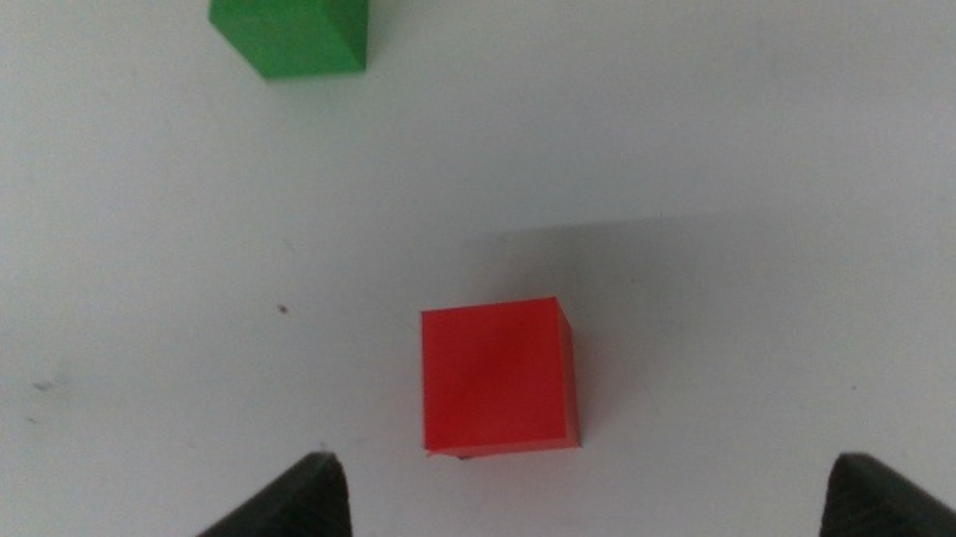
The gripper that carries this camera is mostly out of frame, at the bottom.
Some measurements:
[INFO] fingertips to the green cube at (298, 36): 0.288 m
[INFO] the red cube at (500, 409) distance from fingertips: 0.140 m
